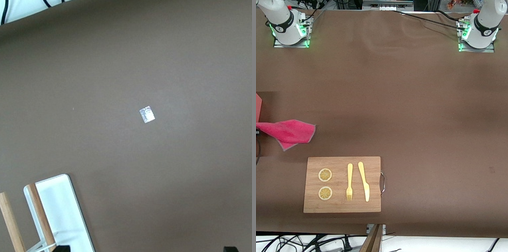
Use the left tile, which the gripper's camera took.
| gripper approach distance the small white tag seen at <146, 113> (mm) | 408 |
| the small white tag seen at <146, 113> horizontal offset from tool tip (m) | 0.029 left |
